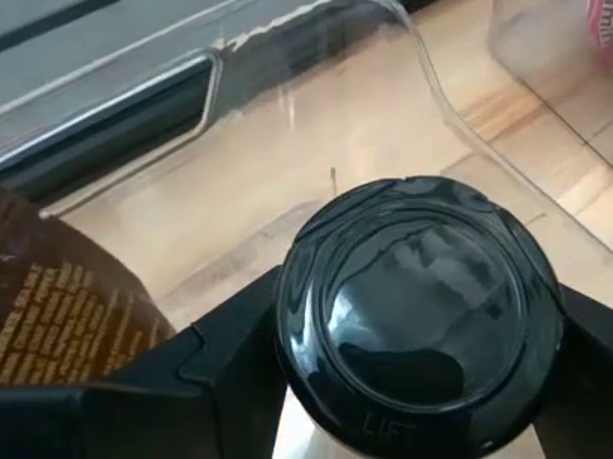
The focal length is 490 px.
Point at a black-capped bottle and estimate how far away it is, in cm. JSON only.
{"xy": [419, 301], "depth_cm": 7.4}
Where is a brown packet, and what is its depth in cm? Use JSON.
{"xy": [5, 301], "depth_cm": 8.5}
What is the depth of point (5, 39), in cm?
158.4
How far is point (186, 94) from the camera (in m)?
0.24
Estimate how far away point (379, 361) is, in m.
0.07
